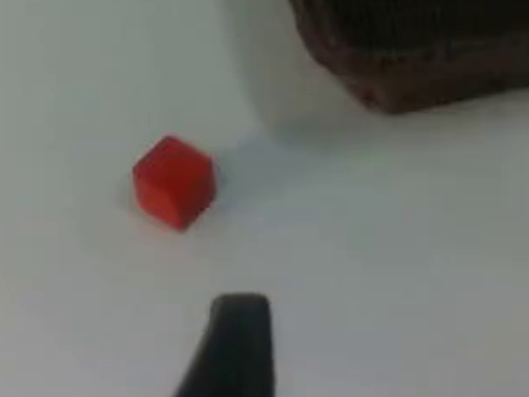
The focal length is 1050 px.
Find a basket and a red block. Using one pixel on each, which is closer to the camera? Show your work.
Basket: pixel (425, 23), depth ≈ 57.6 cm
Red block: pixel (172, 176), depth ≈ 48.6 cm
Depths: 48.6 < 57.6
Closer to the camera: red block
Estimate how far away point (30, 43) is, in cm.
59.4
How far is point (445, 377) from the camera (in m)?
0.444
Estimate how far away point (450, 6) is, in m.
0.585
